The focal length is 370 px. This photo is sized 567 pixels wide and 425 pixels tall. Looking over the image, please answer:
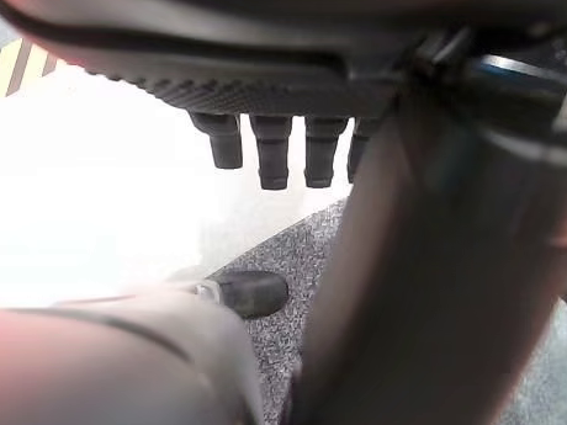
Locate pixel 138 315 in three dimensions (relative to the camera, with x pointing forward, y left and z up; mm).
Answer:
(90, 35, -25)

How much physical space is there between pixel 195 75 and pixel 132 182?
56.3 cm

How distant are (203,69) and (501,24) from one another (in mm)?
46

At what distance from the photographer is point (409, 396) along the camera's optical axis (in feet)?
0.20

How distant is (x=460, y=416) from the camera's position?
60 millimetres

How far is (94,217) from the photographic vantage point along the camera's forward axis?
1.872 ft

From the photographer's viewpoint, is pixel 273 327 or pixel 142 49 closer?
pixel 142 49

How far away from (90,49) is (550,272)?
79 mm

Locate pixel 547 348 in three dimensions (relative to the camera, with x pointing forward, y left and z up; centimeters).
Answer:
(58.1, -41.8, -21.5)

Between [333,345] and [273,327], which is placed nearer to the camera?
[333,345]

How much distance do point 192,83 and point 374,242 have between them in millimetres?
44

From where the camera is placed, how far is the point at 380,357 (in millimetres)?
59

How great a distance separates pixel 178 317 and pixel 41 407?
0.08 metres

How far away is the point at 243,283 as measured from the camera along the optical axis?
20.53 inches

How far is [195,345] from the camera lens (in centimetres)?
14.0

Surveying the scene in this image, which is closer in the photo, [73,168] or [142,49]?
[142,49]

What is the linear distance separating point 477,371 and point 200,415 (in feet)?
0.16

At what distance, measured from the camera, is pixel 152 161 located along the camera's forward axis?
1.950ft

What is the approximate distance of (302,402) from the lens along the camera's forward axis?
0.230ft

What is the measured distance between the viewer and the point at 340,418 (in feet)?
0.21

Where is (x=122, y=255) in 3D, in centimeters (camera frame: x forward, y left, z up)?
(56.3, 24.0, -6.5)
